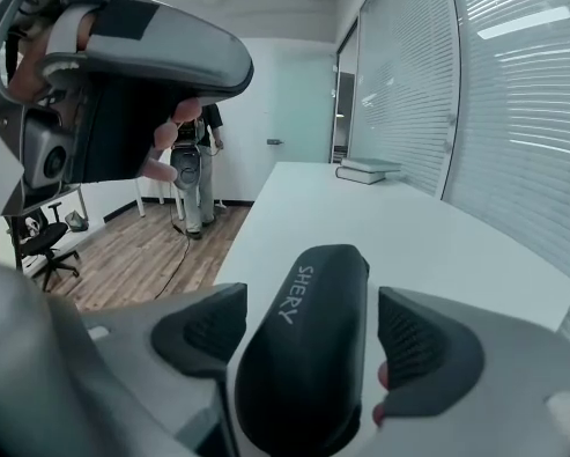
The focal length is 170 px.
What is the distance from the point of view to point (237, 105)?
203.0 cm

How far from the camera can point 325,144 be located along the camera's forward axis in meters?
2.21

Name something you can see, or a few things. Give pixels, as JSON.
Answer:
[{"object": "black glasses case", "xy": [297, 358]}]

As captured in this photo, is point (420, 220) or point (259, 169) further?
point (259, 169)

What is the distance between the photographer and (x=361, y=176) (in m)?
0.62

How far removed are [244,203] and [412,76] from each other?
8.382ft

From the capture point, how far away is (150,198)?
2687mm

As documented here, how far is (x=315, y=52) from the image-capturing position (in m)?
1.60

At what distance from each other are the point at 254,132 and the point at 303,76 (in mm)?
1023

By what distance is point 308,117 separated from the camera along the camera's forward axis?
2.05m

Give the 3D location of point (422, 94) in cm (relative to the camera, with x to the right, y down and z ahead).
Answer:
(57.4, -55.5, 45.9)

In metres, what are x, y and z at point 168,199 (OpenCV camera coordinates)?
(-1.941, -0.415, 2.648)

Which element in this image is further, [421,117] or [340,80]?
[340,80]

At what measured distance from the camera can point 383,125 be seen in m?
0.82

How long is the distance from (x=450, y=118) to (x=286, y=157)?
7.120 ft

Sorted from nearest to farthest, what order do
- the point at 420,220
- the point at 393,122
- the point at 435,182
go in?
1. the point at 420,220
2. the point at 435,182
3. the point at 393,122

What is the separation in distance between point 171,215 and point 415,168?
2601mm

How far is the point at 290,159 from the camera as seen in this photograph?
2348 mm
